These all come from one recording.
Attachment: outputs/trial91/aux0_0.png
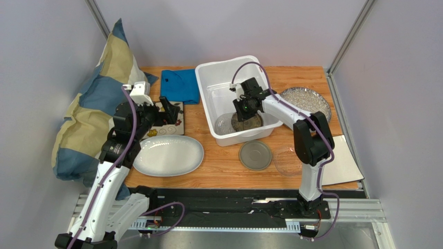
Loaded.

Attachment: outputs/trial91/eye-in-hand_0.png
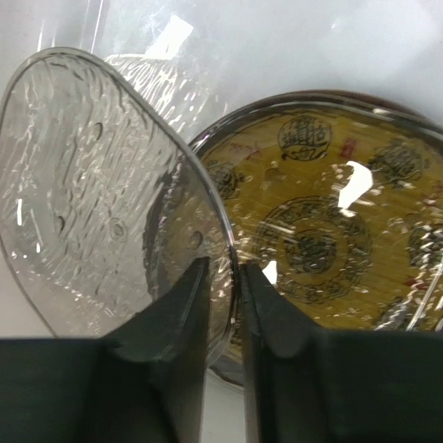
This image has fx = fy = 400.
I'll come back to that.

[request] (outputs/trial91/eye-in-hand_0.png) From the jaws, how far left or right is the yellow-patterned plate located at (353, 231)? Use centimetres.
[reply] right 5.5 centimetres
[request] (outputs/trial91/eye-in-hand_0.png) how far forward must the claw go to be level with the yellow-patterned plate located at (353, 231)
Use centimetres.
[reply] 2.0 centimetres
